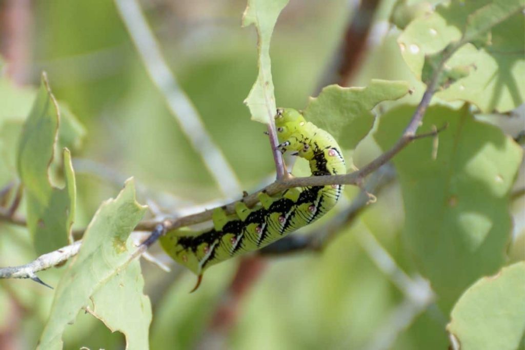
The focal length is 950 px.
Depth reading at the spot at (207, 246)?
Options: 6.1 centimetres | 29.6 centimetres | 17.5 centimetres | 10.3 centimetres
29.6 centimetres

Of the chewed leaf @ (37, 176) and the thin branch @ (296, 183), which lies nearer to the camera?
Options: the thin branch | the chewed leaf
the thin branch

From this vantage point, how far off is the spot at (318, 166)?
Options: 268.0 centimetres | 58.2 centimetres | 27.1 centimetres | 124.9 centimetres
27.1 centimetres

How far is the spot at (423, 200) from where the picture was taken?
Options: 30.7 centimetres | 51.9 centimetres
30.7 centimetres

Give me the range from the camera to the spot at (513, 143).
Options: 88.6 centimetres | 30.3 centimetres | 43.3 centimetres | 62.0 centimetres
30.3 centimetres

